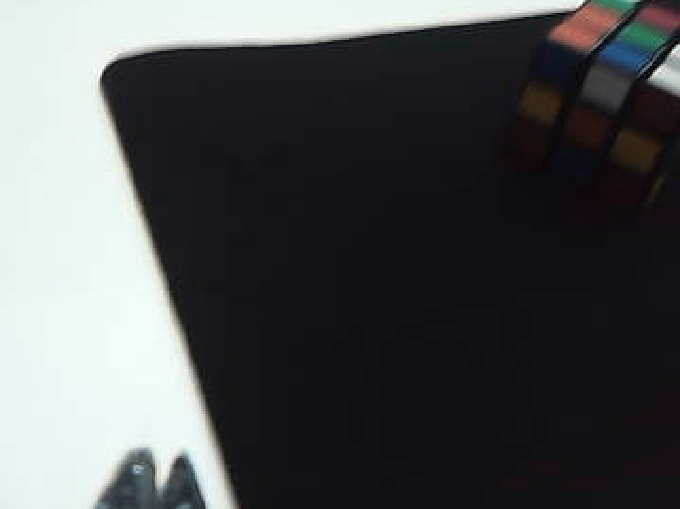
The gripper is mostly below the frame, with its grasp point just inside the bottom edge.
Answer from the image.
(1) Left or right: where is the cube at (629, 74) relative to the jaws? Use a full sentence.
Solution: Horizontally, the cube at (629, 74) is offset from the gripper to the right.
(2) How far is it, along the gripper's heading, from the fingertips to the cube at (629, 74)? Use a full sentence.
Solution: Moving straight along its axis, the tool tip reaches the level of the cube at (629, 74) after 8.5 inches.
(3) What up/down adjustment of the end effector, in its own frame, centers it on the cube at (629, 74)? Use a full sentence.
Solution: For the arm to point straight at the cube at (629, 74), its up/down shift in the gripper's own frame is 1.9 inches down.
